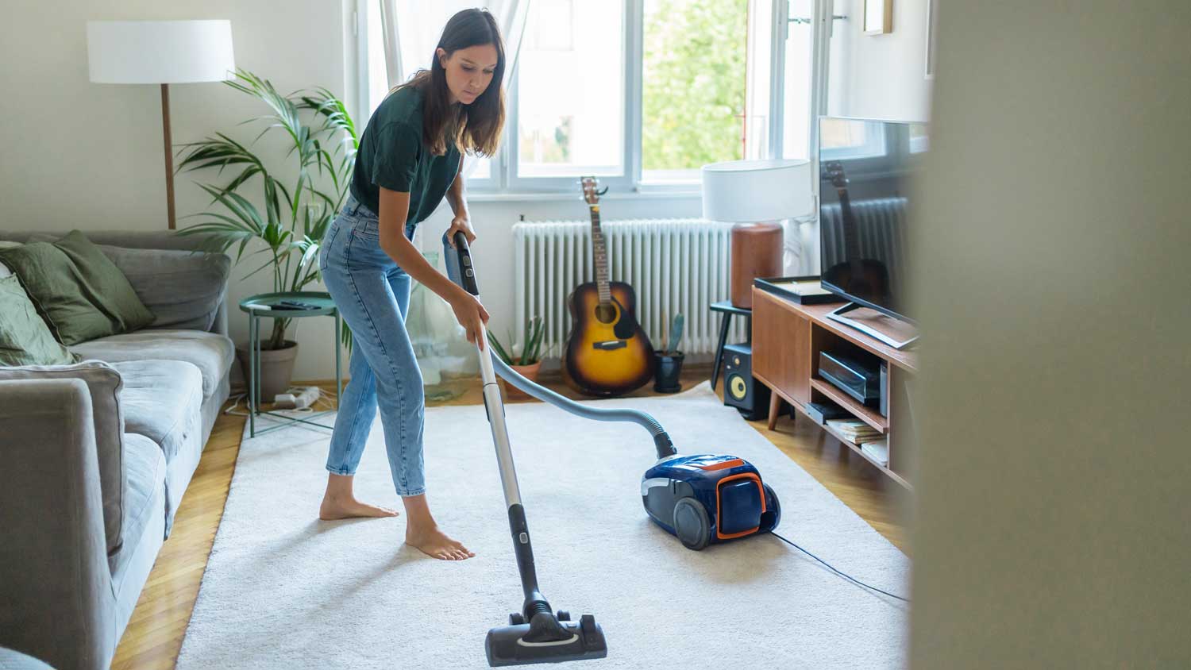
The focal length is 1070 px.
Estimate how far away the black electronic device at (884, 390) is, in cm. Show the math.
Endpoints: (884, 362), (883, 416)
True span: about 15.9 cm
Apparent span = sqrt((884 - 883)^2 + (416 - 362)^2) = 54 px
Depth = focal length * true span / apparent span = 1070 * 15.9 / 54 = 315.1 cm
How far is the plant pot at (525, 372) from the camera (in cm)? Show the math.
Endpoints: (537, 361), (519, 400)
True span: about 18.3 cm
Apparent span = sqrt((537 - 519)^2 + (400 - 361)^2) = 43 px
Depth = focal length * true span / apparent span = 1070 * 18.3 / 43 = 455.4 cm
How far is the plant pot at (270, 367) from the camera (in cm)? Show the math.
Endpoints: (267, 339), (267, 403)
True span: about 26.2 cm
Apparent span = 403 - 339 = 64 px
Depth = focal length * true span / apparent span = 1070 * 26.2 / 64 = 438.0 cm
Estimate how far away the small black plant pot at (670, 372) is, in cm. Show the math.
Endpoints: (669, 351), (669, 393)
True span: about 18.6 cm
Apparent span = 393 - 351 = 42 px
Depth = focal length * true span / apparent span = 1070 * 18.6 / 42 = 473.9 cm
